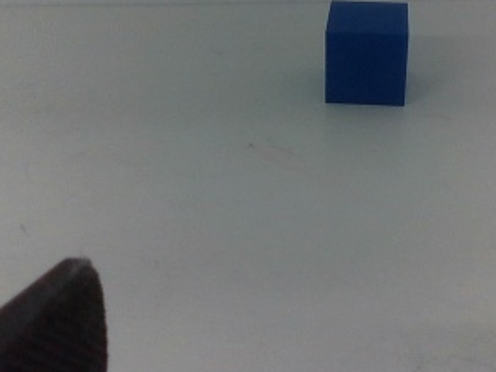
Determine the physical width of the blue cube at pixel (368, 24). 1.9 inches.
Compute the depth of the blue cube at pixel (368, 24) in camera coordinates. 18.5 inches.
